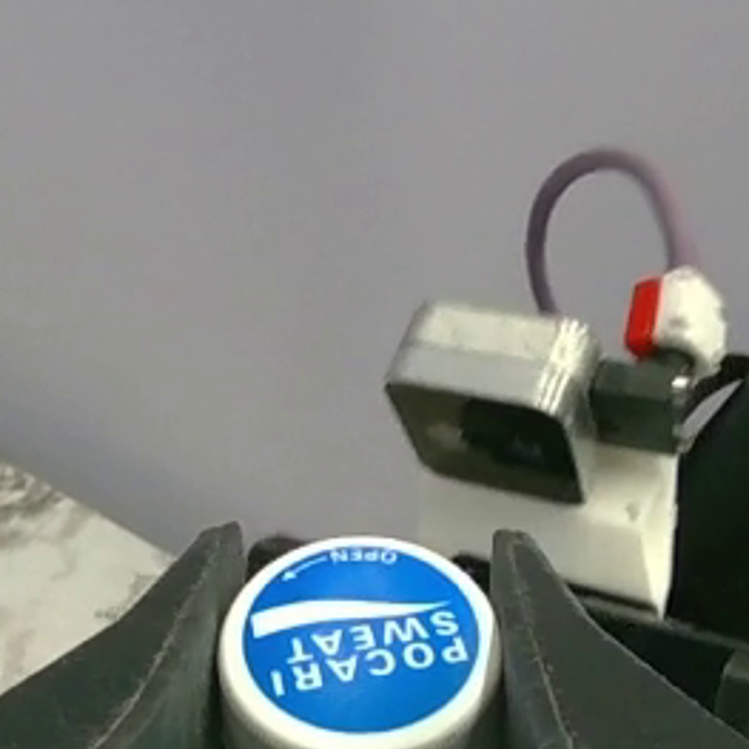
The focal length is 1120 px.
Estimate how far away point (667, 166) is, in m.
0.672
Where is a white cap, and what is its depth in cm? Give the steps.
Position in the image: (360, 650)
Edge pixels: (226, 707), (491, 707)
Span in pixels = 491 − 226 = 265 px
True span ≈ 2.6 cm
Depth = focal length × true span / span in pixels = 1120 × 2.6 / 265 = 11.0 cm
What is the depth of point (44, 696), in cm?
9.0
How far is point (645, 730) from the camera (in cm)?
8.2
